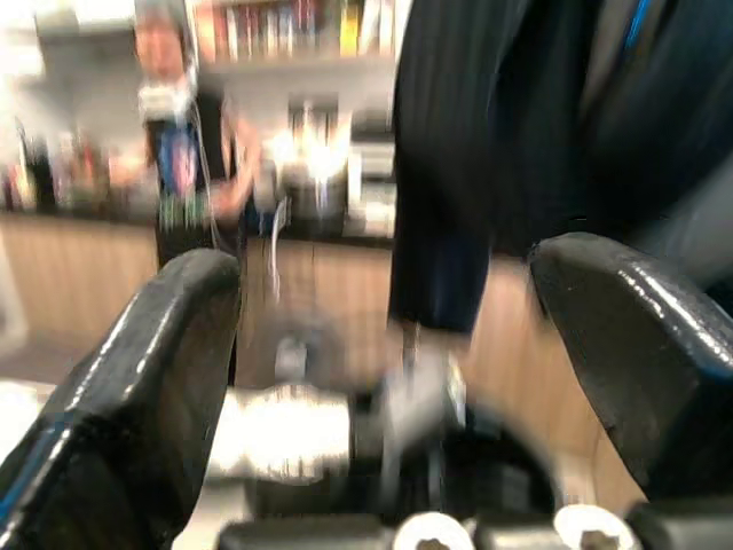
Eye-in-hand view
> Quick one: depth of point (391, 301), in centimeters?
about 62.4 cm
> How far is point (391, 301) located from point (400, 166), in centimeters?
about 19.4 cm
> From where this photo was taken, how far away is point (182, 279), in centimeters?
about 7.7 cm
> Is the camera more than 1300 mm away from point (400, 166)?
nope
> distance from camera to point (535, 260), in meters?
about 0.103 m
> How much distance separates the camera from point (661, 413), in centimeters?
about 6.7 cm
